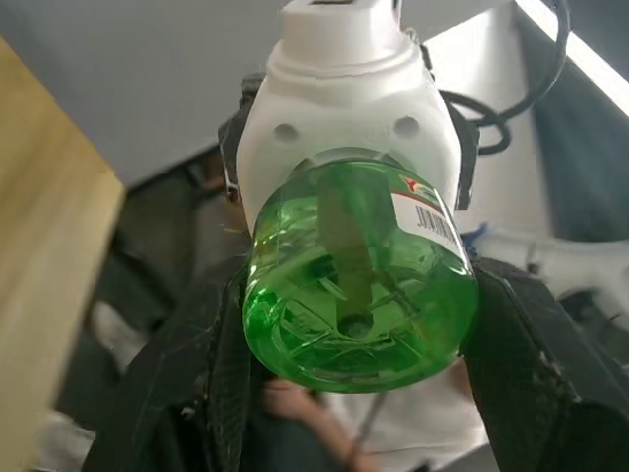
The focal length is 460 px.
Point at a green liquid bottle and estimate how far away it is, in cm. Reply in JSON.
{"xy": [359, 300], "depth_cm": 7.3}
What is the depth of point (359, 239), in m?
0.071
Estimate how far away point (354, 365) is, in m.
0.080
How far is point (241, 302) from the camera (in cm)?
7.8
